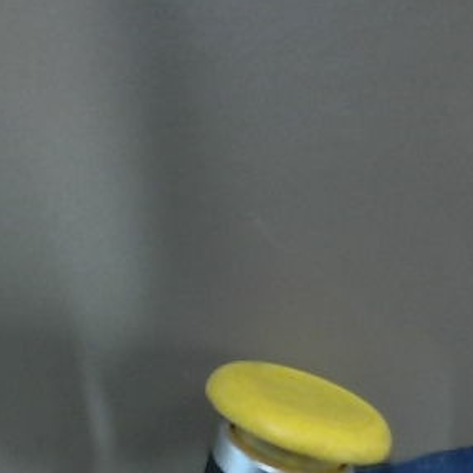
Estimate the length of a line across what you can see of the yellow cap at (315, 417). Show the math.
True size ≈ 3.8 cm
Edges: (209, 382), (391, 443)
Size in pixels = √((391 − 209)² + (443 − 382)²) = 192 px
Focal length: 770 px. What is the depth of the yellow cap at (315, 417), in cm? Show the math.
Distance from the camera = focal length × true size ÷ size in pixels = 770 × 3.8 ÷ 192 = 15.2 cm
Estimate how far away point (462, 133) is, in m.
0.167
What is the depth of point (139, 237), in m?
0.173
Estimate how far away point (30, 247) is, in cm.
17.4
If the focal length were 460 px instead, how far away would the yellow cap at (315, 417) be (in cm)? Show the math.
Distance from the camera = focal length × true size ÷ size in pixels = 460 × 3.8 ÷ 192 = 9.1 cm
